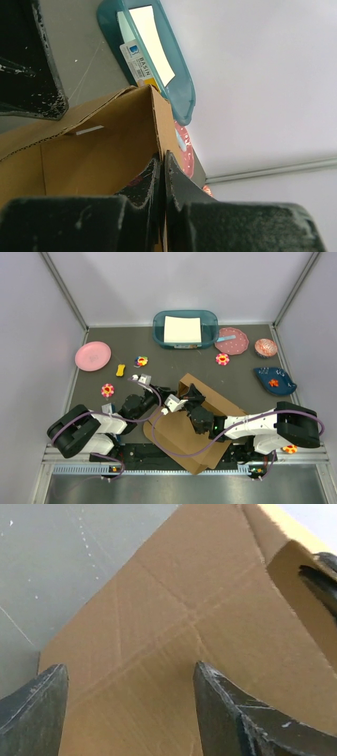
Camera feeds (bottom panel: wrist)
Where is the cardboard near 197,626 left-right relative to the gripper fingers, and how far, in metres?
0.027 metres to the right
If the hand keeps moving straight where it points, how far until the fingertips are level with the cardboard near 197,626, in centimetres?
Approx. 1.3 centimetres
